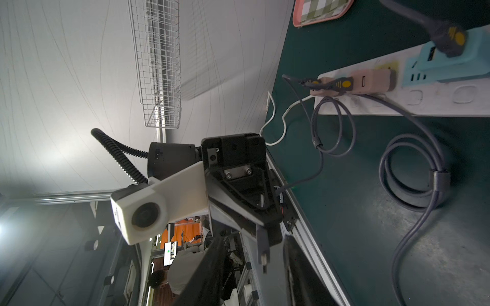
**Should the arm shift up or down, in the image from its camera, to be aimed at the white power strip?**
Seen from the hand camera, aiming at the white power strip calls for a shift up.

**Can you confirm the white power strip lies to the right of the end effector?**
yes

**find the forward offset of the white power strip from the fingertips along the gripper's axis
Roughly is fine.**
The gripper's remaining advance to be level with the white power strip is 0.12 m.

